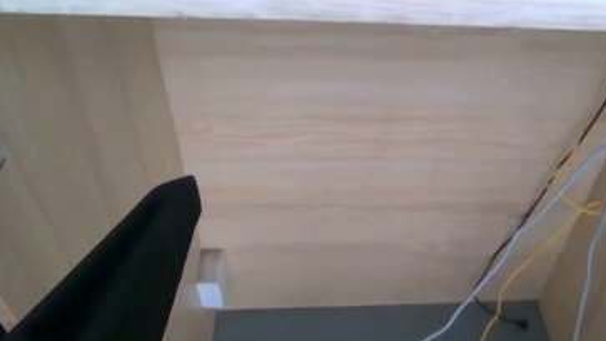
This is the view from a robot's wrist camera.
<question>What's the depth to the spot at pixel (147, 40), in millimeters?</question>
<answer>678 millimeters</answer>
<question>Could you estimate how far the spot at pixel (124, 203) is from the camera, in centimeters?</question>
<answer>58.5 centimeters</answer>
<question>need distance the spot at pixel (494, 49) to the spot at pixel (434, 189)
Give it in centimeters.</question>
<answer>25.7 centimeters</answer>
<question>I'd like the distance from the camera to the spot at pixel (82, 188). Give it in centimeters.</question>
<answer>51.6 centimeters</answer>
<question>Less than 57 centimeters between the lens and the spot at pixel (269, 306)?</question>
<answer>no</answer>
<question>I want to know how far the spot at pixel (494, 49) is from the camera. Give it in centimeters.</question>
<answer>71.9 centimeters</answer>
